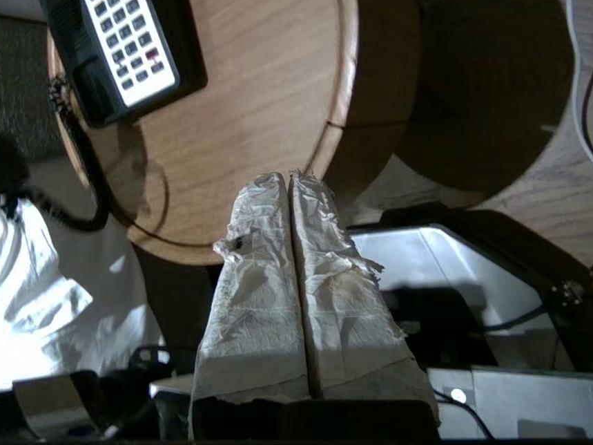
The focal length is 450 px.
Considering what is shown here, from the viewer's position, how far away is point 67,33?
1.355 ft

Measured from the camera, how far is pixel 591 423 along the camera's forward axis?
0.442m

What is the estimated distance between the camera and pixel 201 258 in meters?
0.452

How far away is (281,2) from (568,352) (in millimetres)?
576

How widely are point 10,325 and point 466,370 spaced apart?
27.87 inches

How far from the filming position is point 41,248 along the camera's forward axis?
738mm

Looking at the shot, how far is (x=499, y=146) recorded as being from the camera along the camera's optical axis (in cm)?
85.9

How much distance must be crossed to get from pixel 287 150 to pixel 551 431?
39.2cm

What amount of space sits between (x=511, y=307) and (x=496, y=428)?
0.706ft

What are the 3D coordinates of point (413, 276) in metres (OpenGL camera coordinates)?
(0.178, -0.084, -0.718)

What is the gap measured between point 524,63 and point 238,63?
2.064 ft

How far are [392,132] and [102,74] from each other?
29.1 cm

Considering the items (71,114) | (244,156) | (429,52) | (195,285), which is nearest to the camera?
(244,156)

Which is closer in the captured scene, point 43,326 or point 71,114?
point 71,114

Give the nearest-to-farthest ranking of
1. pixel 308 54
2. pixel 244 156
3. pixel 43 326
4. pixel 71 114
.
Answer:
1. pixel 308 54
2. pixel 244 156
3. pixel 71 114
4. pixel 43 326

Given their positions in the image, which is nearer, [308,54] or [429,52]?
[308,54]

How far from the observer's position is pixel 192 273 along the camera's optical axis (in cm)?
108.3

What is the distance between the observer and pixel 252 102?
375 mm

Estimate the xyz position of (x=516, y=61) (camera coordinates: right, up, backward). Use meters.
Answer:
(0.378, 0.282, -0.804)

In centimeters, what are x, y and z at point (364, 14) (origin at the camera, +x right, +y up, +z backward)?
(4.6, 14.6, -31.3)

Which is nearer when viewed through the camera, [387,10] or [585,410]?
[387,10]

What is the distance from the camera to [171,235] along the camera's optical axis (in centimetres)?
47.2

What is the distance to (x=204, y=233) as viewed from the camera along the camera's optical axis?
444 mm
